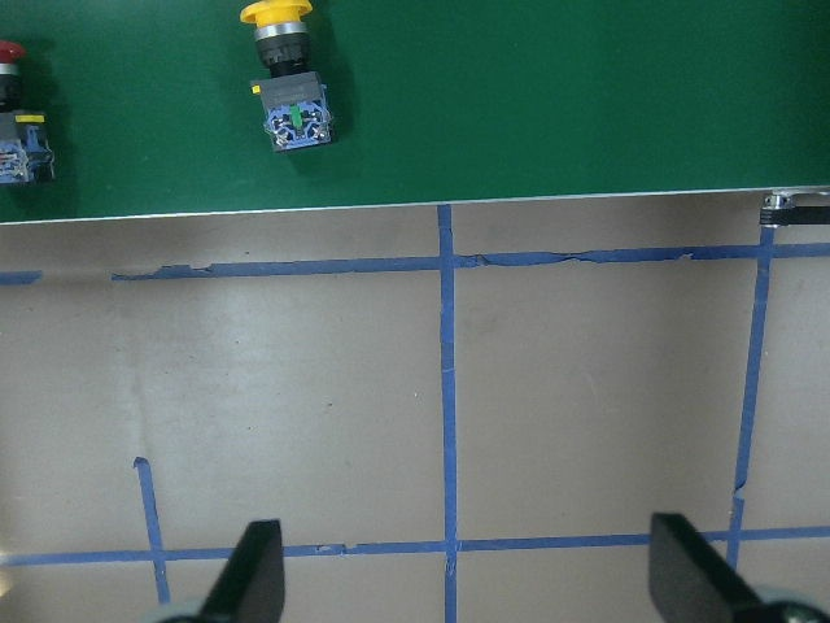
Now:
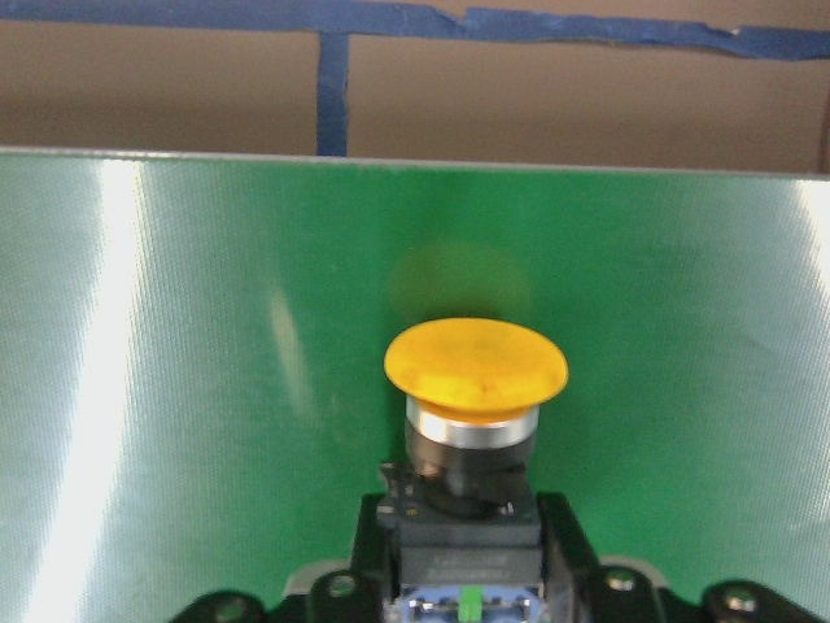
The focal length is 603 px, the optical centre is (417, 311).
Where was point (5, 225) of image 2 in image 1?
out of view
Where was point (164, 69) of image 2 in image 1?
out of view
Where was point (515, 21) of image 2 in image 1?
out of view
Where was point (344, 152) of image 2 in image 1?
out of view
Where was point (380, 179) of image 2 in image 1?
out of view
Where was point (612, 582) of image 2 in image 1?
on the gripper
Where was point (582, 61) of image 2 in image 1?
out of view
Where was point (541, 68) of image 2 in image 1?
out of view
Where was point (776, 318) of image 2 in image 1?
out of view
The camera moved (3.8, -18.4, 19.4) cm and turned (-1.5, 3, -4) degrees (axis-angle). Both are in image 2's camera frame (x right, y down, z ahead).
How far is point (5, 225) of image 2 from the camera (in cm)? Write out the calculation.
Match in image 1: out of view, so can't triangulate
Depth by eye ≈ 13.9 cm
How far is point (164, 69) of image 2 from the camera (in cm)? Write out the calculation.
Match in image 1: out of view, so can't triangulate
Depth by eye ≈ 19.5 cm
